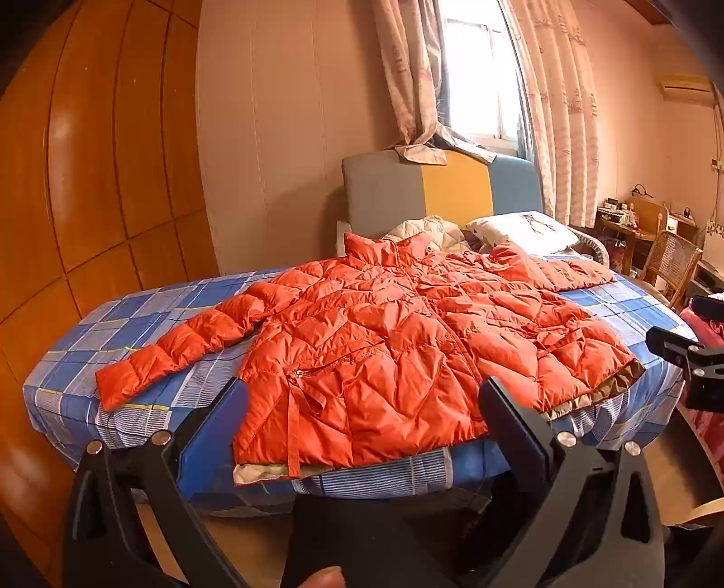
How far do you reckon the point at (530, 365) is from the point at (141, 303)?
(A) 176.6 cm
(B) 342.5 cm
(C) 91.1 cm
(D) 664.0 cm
(C) 91.1 cm
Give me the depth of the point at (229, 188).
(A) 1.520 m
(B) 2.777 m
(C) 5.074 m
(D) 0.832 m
(A) 1.520 m
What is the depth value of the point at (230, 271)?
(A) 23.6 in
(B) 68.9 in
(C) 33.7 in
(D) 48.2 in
(B) 68.9 in
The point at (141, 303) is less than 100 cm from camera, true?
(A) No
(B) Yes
(B) Yes
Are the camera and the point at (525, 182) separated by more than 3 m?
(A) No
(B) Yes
(A) No
